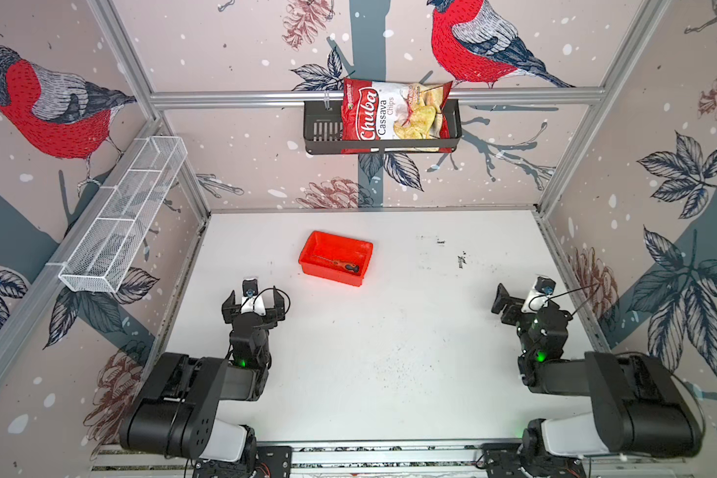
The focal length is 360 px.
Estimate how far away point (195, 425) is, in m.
0.437
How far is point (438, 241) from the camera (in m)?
1.147
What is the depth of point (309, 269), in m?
1.048
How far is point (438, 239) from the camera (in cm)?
114.8
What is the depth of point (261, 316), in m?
0.804
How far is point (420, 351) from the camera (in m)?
0.912
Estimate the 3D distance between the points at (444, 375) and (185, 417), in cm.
61.9
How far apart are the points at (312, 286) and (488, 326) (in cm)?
50.5
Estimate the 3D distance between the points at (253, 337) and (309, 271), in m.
0.381
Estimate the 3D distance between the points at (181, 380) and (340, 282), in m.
0.572
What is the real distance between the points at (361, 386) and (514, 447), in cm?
35.2
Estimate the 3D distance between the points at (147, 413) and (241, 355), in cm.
25.6
